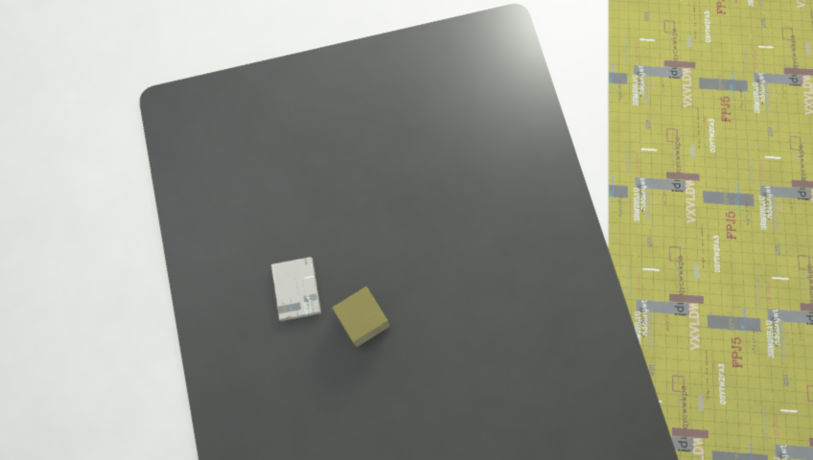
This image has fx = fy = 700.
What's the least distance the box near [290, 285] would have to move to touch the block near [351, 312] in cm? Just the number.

1.5

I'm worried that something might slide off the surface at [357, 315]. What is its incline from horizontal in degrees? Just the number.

0

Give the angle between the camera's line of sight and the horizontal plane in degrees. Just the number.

75

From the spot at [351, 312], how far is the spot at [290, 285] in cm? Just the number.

7.7

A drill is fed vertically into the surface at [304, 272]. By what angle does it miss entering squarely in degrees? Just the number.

0

